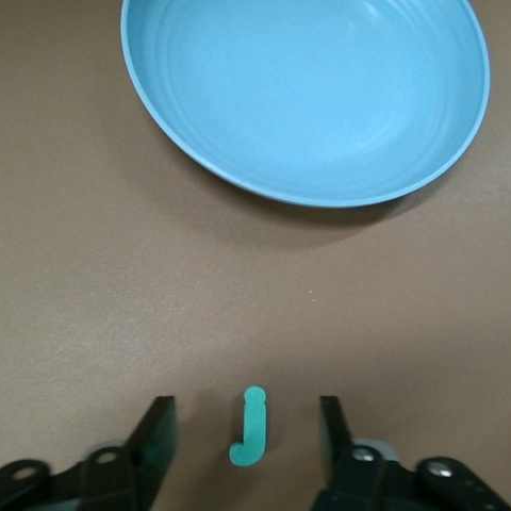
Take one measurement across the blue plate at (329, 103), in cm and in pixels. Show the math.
True span ≈ 18.0 cm
Edge pixels: (144, 103), (485, 103)
Span in the image = 485 - 144 = 341 px
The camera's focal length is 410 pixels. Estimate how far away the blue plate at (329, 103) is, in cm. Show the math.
Distance = focal length · true span / span in the image = 410 · 18.0 / 341 = 21.6 cm
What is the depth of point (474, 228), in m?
0.23
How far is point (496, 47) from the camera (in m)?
0.27
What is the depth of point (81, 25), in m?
0.23
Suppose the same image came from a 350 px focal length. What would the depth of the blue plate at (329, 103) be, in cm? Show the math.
Distance = focal length · true span / span in the image = 350 · 18.0 / 341 = 18.5 cm
